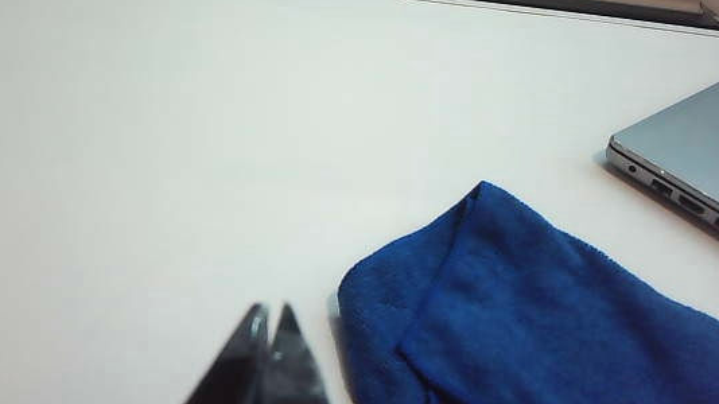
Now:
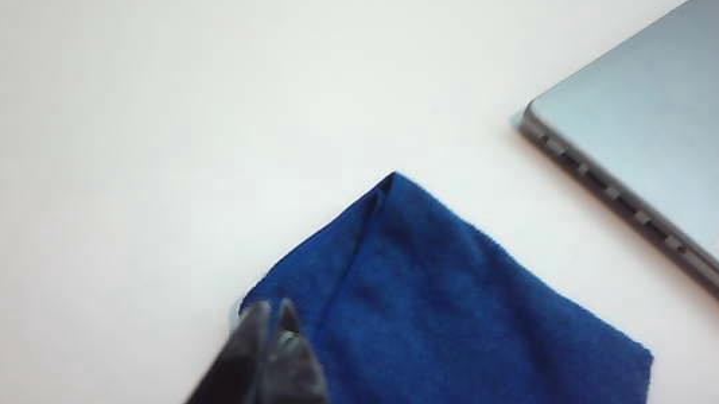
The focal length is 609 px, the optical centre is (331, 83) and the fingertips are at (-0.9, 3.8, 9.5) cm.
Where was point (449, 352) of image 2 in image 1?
[555, 340]
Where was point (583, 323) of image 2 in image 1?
[696, 319]
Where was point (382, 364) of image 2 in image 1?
[486, 345]
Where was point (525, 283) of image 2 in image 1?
[629, 281]
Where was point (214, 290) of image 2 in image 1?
[309, 283]
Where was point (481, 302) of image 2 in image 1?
[583, 299]
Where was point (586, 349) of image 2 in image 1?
[704, 340]
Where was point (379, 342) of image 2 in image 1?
[480, 327]
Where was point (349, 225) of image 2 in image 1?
[438, 233]
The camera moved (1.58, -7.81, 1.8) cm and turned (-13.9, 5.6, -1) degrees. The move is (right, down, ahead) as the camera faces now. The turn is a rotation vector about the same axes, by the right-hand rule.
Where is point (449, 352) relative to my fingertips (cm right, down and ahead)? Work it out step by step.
Same point in image 1: (555, 340)
Lens distortion: small
With the camera's turn undone = (555, 340) rotated by (13.9, -5.6, 1) degrees = (474, 177)
Shift in y = 177 - 352 = -175 px
Pixels from centre = 177 - 83 = 94 px
Depth = (focal length · move down - pixels from centre · move ahead) / shift = (609 · (-7.81) - 94 · 1.8) / (-175) = (-4756.29 - 169.2) / (-175) = -4925.49 / (-175) = 28.1 cm
Right of the camera ≈ 5.4 cm
Down from the camera ≈ 12.3 cm
From the fingertips = (right, down, depth) - fingertips = (5.4, 12.3, 28.1) - (-0.9, 3.8, 9.5) = (6.3, 8.5, 18.6) cm
Would the fingertips close on that exact spot? no
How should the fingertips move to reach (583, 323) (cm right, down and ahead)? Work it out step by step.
Same point in image 1: (696, 319)
Lens distortion: small
With the camera's turn undone = (696, 319) rotated by (13.9, -5.6, 1) degrees = (598, 159)
Shift in y = 159 - 323 = -164 px
Pixels from centre = 159 - 83 = 76 px
Depth = (focal length · move down - pixels from centre · move ahead) / shift = (609 · (-7.81) - 76 · 1.8) / (-164) = (-4756.29 - 136.8) / (-164) = -4893.09 / (-164) = 29.8 cm
Right of the camera ≈ 12.2 cm
Down from the camera ≈ 11.7 cm
From the fingertips = (right, down, depth) - fingertips = (12.2, 11.7, 29.8) - (-0.9, 3.8, 9.5) = (13.1, 7.9, 20.3) cm
Would the fingertips close on that exact spot? no
